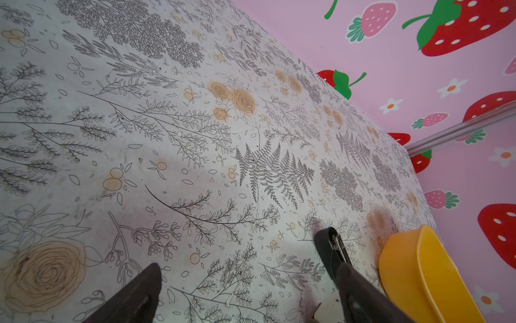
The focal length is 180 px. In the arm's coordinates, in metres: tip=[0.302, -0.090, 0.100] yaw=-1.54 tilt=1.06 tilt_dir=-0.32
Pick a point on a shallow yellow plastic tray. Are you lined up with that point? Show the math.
Shallow yellow plastic tray: pixel (422, 280)
Spot straight below the gripper: (194, 274)
Offset right in the image ≈ 0.307 m
Offset up in the image ≈ -0.008 m
Image right, in the arm's axes = (cos(yaw), sin(yaw)) = (cos(-1.54), sin(-1.54)) = (0.031, -1.000)
Image up, in the arm's axes = (-sin(yaw), cos(yaw)) = (1.000, 0.031)
Move = offset right × image right + offset up × image up = 0.307 × (0.031, -1.000) + (-0.008) × (1.000, 0.031) = (0.002, -0.307) m
Goal = tip + move = (0.302, -0.090) + (0.002, -0.307) = (0.304, -0.397) m
Length of the move = √(0.002² + (-0.307)²) = 0.307 m
Lined up (within 0.02 m)? 0.307 ≥ 0.02, so no
